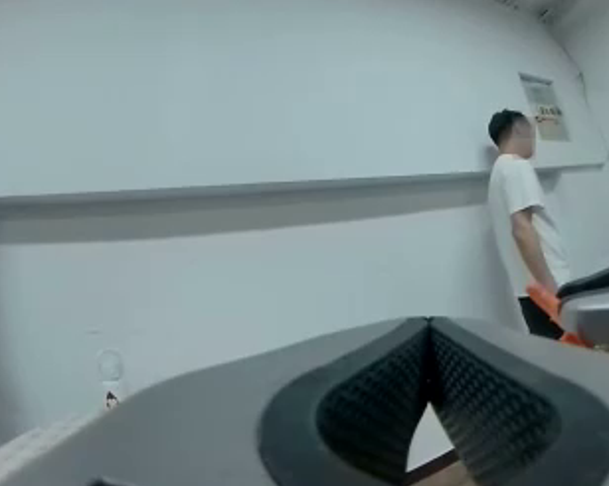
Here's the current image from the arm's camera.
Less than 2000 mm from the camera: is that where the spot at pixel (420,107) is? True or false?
True
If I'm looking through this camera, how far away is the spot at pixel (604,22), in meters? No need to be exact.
Around 1.12 m
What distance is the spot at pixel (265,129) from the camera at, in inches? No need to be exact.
Around 46 in
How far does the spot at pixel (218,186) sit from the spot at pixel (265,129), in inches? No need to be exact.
Around 11 in
